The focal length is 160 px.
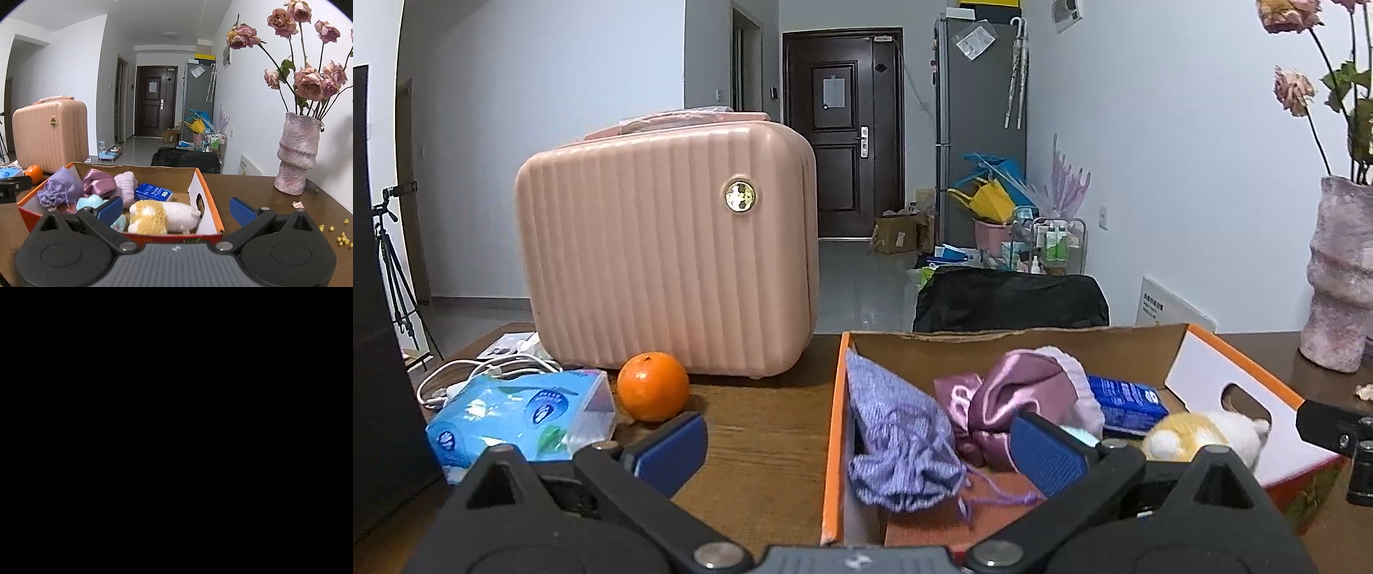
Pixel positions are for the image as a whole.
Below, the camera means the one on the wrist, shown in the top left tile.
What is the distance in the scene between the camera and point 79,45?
1.99 meters

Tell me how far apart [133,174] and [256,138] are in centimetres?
105.9

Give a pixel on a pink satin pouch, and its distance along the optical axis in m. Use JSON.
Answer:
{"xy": [98, 182], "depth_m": 0.280}

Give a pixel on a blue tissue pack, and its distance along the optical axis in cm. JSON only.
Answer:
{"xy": [153, 191], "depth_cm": 35.1}

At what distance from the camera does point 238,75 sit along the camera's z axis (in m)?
1.51

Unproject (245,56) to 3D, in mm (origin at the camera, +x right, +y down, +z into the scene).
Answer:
(654, -976, 1231)

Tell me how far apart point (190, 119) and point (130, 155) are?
1.35 meters

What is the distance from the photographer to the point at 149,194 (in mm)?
338

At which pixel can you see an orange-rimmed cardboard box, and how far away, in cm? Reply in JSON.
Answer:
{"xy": [210, 200], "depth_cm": 25.8}

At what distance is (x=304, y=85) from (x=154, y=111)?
4566mm

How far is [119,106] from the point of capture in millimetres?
3536

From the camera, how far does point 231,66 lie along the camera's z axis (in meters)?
1.67

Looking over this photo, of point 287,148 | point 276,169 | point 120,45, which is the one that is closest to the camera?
point 287,148

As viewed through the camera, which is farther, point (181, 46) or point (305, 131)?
point (181, 46)

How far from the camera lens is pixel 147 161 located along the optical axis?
2.88m

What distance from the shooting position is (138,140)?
14.213 ft

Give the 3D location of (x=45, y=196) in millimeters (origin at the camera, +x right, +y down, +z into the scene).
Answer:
(-229, 65, 213)

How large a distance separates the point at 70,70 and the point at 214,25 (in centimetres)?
269.5

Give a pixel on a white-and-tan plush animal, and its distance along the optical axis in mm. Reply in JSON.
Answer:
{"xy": [163, 217], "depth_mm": 243}

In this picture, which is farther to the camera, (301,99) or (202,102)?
(202,102)

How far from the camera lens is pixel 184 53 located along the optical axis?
388.6 cm

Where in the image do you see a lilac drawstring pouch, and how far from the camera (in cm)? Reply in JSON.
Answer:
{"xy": [58, 190], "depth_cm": 24.4}

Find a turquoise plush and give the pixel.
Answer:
[90, 203]
